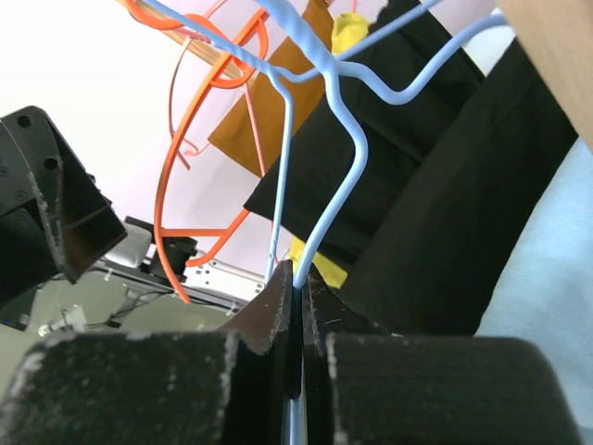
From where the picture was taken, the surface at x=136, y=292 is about 33.7 inches away.
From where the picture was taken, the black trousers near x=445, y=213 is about 10.4 inches away.
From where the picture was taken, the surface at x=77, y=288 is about 31.9 inches away.
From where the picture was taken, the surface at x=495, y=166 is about 10.4 inches away.
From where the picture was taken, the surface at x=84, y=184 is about 9.7 inches away.
